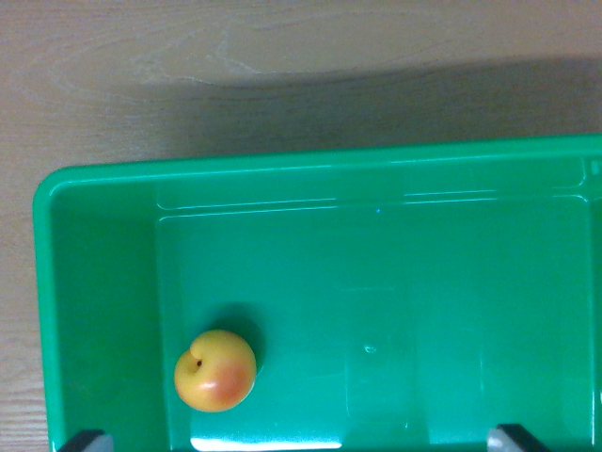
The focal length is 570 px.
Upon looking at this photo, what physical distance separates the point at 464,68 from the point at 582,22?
0.093 m

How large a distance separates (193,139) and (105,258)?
124mm

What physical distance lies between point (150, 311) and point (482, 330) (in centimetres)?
26.4

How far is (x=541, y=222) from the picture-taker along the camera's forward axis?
0.449 m

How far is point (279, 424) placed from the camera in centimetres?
47.3

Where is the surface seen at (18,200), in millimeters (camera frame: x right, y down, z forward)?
(-240, -27, 486)

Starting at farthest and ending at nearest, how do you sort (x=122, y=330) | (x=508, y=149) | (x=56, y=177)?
1. (x=122, y=330)
2. (x=56, y=177)
3. (x=508, y=149)

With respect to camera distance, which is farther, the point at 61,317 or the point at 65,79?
the point at 65,79

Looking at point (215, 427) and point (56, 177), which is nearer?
point (56, 177)

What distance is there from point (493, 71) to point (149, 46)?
0.273 metres

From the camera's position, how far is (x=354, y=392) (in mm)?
467

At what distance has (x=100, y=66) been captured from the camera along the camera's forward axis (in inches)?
18.52

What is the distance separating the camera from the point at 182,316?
47.5cm

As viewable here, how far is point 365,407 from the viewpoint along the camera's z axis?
0.467m

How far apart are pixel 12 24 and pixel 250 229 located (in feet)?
0.842

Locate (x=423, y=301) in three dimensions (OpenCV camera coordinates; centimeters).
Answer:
(9.5, 5.5, 46.0)

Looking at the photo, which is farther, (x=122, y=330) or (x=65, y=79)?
(x=65, y=79)

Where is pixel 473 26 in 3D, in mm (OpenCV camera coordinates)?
(130, -158, 446)

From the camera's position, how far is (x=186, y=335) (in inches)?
18.71

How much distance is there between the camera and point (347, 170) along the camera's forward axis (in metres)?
0.342

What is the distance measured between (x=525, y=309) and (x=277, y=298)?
19.5 centimetres

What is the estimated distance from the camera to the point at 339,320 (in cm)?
46.5

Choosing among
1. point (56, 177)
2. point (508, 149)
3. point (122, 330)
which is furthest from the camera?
point (122, 330)
